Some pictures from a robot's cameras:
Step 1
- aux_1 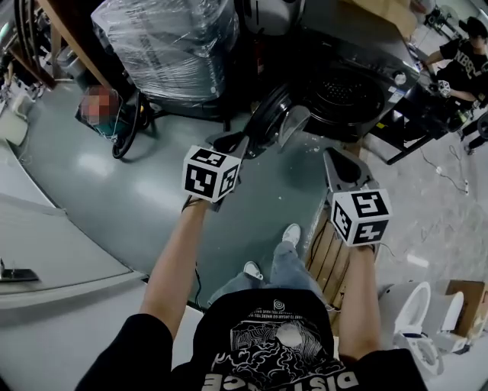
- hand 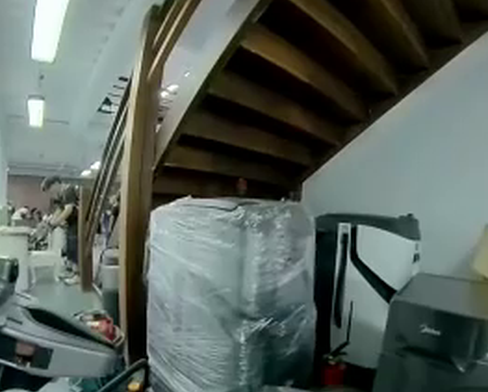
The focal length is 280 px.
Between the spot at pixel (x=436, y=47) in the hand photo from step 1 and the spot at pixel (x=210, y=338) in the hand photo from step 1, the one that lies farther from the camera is the spot at pixel (x=436, y=47) in the hand photo from step 1.
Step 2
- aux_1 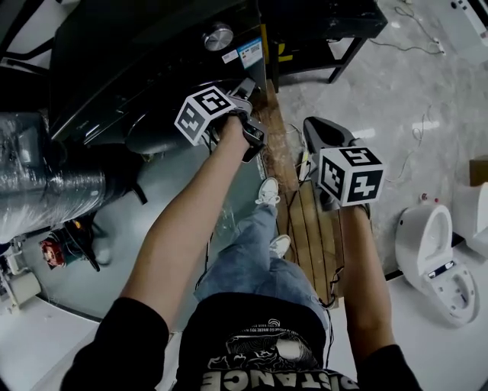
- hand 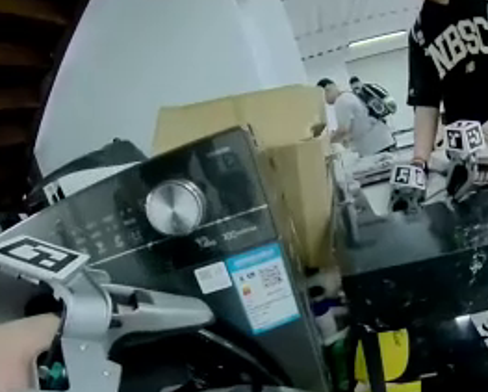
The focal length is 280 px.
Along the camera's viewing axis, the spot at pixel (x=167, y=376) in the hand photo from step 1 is 3.4 feet out.
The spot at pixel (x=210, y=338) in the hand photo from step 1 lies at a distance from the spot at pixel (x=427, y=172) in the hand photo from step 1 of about 5.2 feet.
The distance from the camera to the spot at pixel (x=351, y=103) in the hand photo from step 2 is 7.9 feet.
